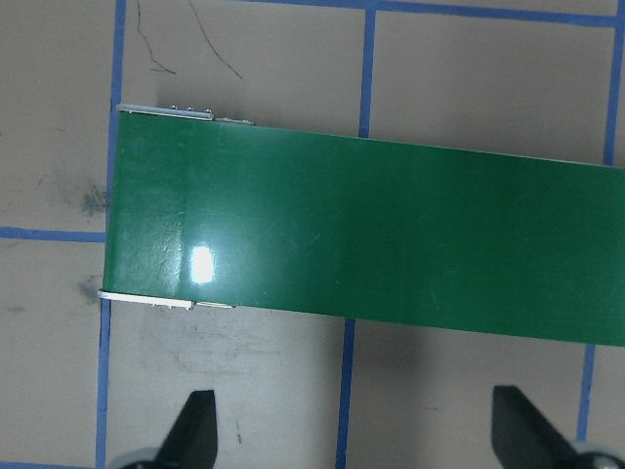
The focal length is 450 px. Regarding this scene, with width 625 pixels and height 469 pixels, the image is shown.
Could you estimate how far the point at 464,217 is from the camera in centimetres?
37.9

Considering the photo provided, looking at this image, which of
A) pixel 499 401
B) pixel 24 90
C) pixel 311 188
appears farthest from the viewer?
pixel 24 90

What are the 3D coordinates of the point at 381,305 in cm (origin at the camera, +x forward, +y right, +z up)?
(37.7, 5.4, -6.0)

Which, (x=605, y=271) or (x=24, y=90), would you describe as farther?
(x=24, y=90)

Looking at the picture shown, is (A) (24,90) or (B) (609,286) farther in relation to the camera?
(A) (24,90)

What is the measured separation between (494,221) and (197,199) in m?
0.249

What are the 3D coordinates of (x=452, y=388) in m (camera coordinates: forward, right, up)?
(0.453, 0.136, -0.155)

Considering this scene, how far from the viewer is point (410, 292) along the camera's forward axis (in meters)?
0.378

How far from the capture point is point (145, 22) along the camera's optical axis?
1.437 ft

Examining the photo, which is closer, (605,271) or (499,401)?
(499,401)

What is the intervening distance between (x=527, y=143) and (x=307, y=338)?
0.291 meters

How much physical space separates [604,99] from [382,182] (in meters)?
0.255

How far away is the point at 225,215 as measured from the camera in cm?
37.5

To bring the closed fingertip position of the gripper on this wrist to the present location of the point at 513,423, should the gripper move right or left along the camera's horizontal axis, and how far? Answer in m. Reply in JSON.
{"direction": "right", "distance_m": 0.045}

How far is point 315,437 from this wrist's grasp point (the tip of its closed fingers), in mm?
327

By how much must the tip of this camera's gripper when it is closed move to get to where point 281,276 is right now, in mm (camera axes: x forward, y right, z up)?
(215, -41, 23)

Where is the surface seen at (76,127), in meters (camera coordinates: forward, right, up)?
(0.441, -0.235, 0.104)

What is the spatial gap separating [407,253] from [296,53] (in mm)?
224

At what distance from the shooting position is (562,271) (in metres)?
0.387

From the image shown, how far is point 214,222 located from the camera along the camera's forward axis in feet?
1.230

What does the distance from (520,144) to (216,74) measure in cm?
30.6

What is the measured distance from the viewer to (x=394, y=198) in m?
0.376

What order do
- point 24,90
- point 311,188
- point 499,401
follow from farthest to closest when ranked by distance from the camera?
point 24,90 > point 311,188 > point 499,401

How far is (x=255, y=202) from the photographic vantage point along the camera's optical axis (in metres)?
0.375

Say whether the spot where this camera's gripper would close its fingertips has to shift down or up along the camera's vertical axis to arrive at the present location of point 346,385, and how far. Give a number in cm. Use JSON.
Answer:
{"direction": "down", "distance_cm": 9.3}

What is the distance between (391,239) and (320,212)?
6.3 cm

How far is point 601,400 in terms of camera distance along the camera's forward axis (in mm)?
455
